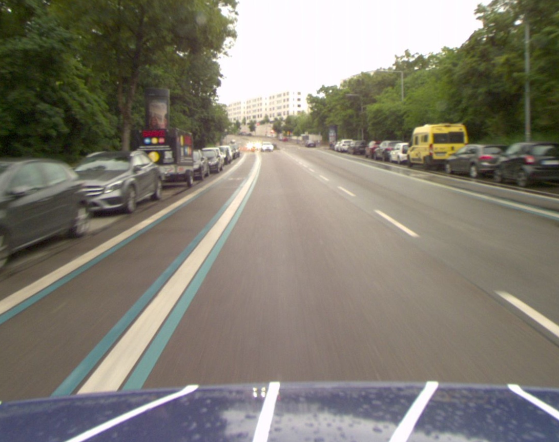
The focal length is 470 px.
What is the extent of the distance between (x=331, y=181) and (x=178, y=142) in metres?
6.13

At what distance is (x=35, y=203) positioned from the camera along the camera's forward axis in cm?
684

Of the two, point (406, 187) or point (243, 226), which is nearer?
point (243, 226)

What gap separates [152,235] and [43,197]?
241 cm

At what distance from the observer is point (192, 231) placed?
9383mm

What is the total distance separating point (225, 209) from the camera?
12.1m

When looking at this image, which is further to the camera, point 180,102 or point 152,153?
point 180,102

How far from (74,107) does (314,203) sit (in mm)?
17417

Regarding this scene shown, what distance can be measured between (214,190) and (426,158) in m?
13.7

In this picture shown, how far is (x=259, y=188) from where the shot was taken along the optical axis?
17768 millimetres

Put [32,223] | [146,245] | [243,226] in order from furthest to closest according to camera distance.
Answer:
[243,226] > [146,245] > [32,223]

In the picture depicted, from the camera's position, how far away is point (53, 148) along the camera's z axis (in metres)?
23.8

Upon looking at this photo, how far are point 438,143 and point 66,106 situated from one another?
19.8 meters

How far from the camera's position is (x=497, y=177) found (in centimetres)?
1762

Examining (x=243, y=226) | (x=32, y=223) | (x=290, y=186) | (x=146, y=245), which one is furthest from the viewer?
(x=290, y=186)

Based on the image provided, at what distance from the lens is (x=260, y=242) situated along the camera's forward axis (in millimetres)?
8047

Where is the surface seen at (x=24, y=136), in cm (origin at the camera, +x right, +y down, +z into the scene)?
(-1303, -437, 2336)

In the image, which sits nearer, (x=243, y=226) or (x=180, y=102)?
(x=243, y=226)

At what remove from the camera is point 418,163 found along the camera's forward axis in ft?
90.9

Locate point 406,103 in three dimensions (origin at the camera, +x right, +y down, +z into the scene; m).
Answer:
(9.59, -8.86, 34.35)

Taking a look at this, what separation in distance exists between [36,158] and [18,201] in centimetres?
1861

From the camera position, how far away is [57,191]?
7.66 meters

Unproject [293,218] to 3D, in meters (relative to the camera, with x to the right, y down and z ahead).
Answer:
(0.31, -0.10, 10.13)
